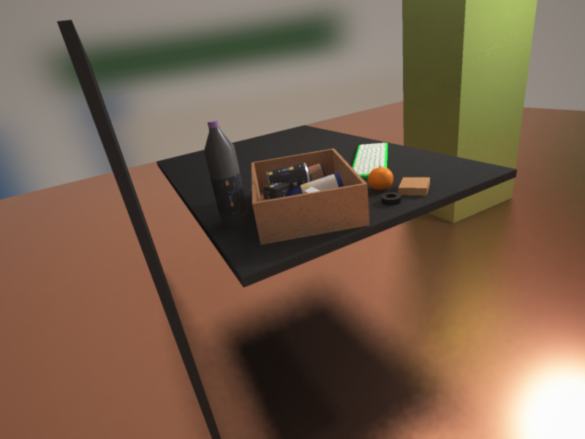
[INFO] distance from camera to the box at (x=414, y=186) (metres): 1.1
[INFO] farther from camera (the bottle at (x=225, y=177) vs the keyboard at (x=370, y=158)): keyboard
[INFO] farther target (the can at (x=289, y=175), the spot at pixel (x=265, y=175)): spot at pixel (x=265, y=175)
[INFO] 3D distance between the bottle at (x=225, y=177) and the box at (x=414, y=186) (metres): 0.6
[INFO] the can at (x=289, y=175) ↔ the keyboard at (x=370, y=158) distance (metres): 0.6
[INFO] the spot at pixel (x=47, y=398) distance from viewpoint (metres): 1.5
